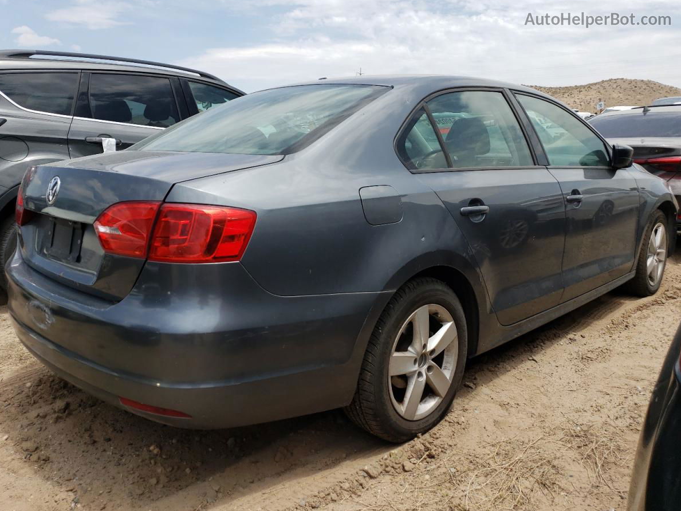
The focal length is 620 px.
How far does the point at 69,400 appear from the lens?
297 cm

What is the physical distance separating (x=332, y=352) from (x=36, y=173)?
57.1 inches

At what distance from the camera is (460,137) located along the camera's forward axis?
9.97 feet

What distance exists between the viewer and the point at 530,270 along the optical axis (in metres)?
3.17

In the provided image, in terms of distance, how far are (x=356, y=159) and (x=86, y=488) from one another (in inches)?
64.1

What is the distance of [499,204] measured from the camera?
9.64 ft

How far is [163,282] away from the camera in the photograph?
79.4 inches

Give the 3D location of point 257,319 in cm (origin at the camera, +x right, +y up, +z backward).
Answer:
(-27, -21, -205)

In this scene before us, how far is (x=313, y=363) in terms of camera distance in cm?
222

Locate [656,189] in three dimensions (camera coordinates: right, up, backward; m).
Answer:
(2.30, 0.48, -4.51)

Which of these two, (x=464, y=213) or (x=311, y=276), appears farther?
(x=464, y=213)

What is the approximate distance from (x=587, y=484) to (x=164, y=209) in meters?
1.87

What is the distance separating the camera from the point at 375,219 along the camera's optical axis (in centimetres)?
236

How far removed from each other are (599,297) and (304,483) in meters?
3.25

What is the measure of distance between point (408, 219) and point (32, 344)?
1579 mm

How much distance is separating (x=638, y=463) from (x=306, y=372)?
116cm

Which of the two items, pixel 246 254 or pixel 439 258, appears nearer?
pixel 246 254

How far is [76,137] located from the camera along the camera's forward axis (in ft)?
15.2

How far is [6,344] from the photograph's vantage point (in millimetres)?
3661

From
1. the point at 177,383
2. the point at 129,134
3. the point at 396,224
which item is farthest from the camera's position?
the point at 129,134

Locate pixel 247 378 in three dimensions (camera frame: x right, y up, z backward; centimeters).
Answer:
(-31, -41, -209)

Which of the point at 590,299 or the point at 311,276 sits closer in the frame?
the point at 311,276

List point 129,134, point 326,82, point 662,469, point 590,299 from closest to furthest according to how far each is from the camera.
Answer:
point 662,469 → point 326,82 → point 590,299 → point 129,134
